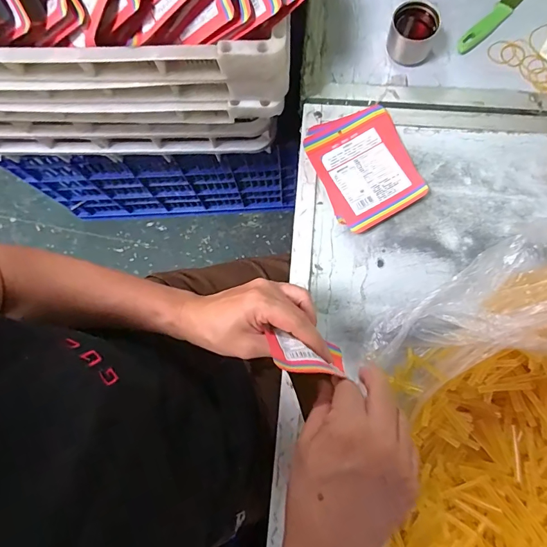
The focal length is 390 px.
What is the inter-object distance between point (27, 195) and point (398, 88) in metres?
1.148

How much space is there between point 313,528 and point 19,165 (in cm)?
91.6

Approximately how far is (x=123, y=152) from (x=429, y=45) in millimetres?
539

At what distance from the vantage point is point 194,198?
1.063 m

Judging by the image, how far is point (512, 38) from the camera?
0.525 meters

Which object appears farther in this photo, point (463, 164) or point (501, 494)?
point (463, 164)

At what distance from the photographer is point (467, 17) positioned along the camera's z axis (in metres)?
0.530

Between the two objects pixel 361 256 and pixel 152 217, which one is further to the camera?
pixel 152 217

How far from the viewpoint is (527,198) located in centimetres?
49.1

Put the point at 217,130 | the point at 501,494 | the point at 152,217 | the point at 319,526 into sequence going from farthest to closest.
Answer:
the point at 152,217
the point at 217,130
the point at 501,494
the point at 319,526

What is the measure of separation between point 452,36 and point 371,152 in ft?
0.690

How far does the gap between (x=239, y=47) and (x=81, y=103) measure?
0.248m

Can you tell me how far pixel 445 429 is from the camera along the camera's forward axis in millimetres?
423

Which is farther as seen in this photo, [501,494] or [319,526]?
[501,494]

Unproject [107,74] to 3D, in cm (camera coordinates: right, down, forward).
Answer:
(-20.4, -24.5, 47.6)

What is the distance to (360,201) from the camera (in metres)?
0.490

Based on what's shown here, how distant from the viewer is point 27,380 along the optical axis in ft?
0.839

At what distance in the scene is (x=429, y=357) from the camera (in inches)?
18.11

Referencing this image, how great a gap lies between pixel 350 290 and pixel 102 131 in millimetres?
490

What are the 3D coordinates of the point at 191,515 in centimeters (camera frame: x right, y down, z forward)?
(-6.9, 20.5, 33.9)

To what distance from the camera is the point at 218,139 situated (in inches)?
27.01

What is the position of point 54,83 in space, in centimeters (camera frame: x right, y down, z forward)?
(-27.7, -24.1, 49.3)

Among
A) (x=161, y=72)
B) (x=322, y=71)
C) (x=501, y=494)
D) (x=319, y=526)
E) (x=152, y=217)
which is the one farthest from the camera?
(x=152, y=217)
